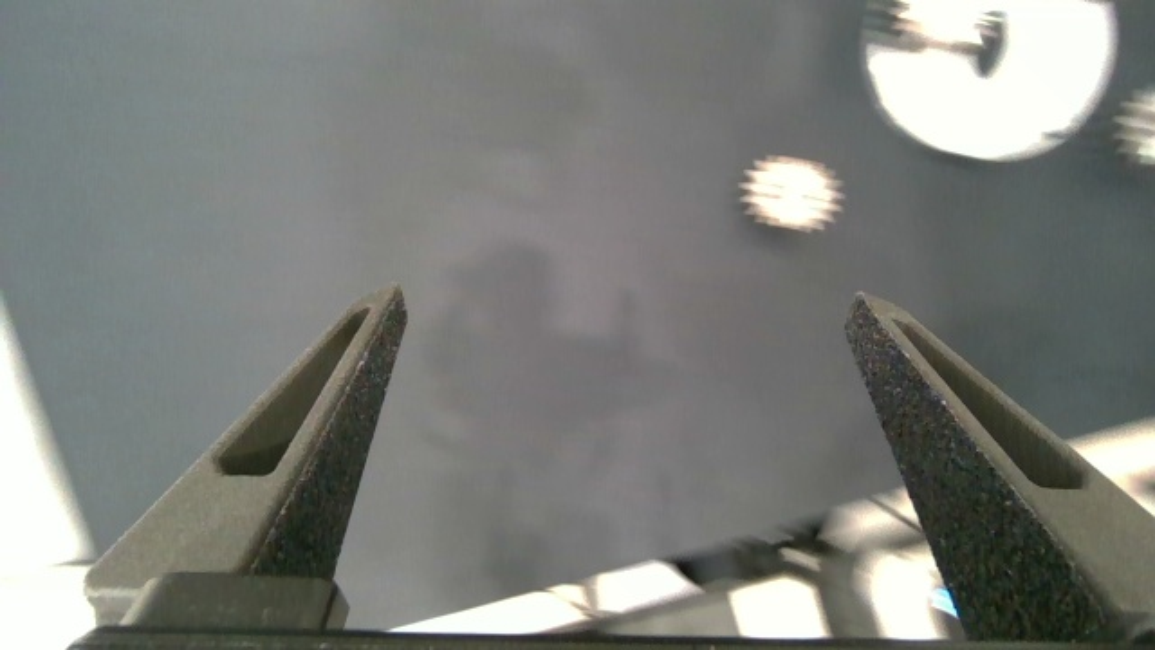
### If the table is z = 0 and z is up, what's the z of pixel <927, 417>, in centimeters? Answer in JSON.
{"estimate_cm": 28.5}

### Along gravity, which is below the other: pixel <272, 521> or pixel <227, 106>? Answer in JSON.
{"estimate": "pixel <227, 106>"}

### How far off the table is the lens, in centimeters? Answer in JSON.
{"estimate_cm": 37.1}

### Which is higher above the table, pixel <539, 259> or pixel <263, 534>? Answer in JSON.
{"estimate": "pixel <263, 534>"}

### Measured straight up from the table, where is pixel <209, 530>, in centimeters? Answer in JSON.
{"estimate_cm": 30.3}

